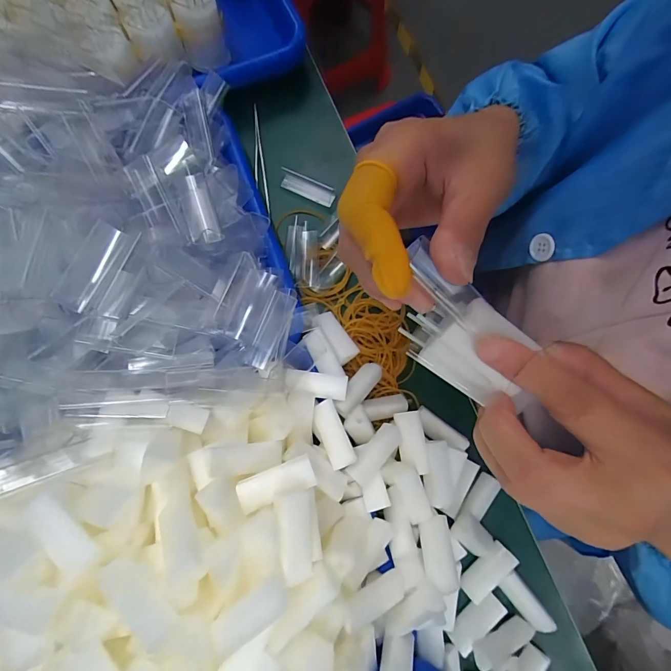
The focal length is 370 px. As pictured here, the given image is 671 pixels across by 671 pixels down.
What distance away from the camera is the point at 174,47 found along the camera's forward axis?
335 mm

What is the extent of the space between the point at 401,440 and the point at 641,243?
19.5 centimetres

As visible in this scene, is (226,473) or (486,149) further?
(226,473)

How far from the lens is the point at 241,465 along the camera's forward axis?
0.735 ft

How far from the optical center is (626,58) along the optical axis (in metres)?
0.229

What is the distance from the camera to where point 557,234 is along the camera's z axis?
26.6 centimetres

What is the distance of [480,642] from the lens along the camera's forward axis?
0.872 feet

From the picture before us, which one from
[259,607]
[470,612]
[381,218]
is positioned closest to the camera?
[381,218]

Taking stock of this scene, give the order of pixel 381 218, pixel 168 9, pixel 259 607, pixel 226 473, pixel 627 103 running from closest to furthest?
pixel 381 218 → pixel 259 607 → pixel 226 473 → pixel 627 103 → pixel 168 9

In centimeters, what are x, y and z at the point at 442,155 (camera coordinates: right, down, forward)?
(4.9, -8.2, 17.0)

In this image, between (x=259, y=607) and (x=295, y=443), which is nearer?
(x=259, y=607)

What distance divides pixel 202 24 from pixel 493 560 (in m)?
0.498

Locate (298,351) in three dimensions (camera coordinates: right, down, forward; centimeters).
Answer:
(-2.9, 1.2, 28.9)

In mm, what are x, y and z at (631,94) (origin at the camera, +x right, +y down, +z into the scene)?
(188, -154, 236)

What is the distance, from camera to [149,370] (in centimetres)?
24.1

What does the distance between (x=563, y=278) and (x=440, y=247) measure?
0.159 m

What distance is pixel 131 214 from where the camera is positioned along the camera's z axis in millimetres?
239

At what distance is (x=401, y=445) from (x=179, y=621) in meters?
0.166

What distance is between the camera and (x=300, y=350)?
290mm

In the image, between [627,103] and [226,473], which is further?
[627,103]

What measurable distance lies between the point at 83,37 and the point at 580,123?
1.288 feet

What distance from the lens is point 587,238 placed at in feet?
0.814

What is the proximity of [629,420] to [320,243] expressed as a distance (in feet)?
0.854
